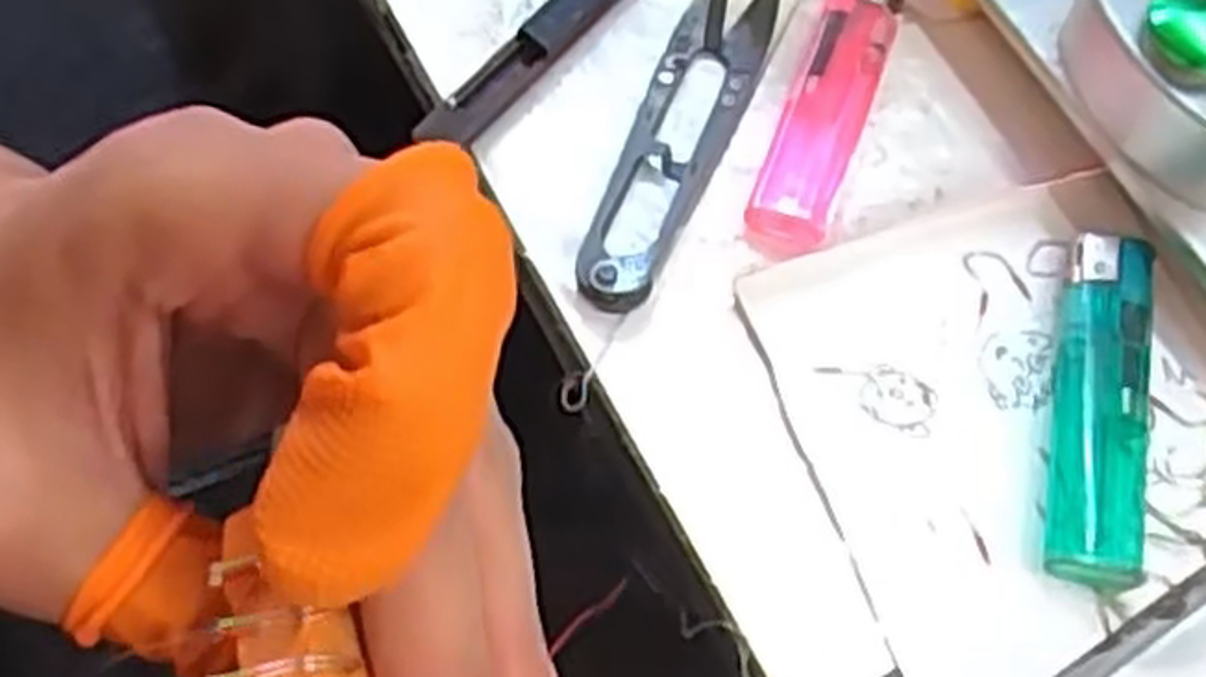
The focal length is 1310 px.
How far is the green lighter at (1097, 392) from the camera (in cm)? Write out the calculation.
Endpoints: (1106, 235), (1090, 588)
Actual size ≈ 7.5 cm
Size in pixels = √((1106 - 1090)² + (588 - 235)²) = 353 px
Depth = focal length × actual size / size in pixels = 1310 × 7.5 / 353 = 27.8 cm
